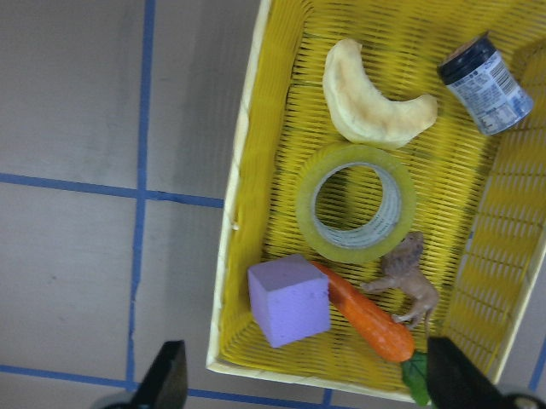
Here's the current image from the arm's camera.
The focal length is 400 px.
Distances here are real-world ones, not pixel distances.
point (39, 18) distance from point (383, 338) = 46.5 centimeters
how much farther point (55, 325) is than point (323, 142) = 6.0 centimeters
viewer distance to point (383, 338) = 40.1 centimeters
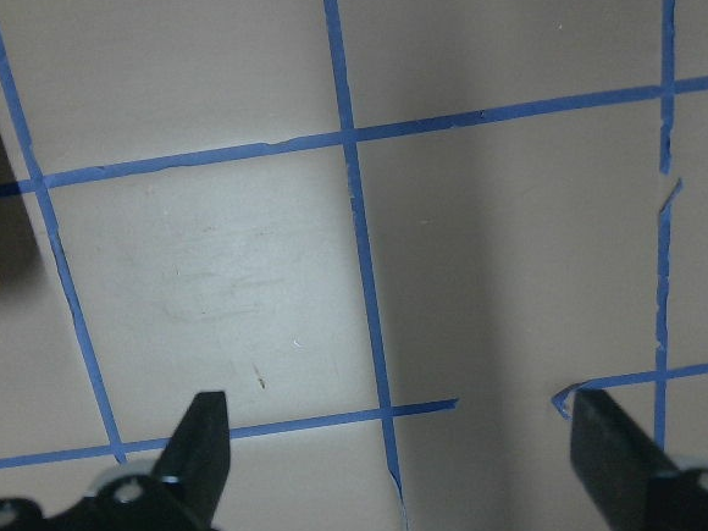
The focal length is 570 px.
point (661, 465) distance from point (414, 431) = 40.8 centimeters
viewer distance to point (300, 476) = 51.4 centimeters
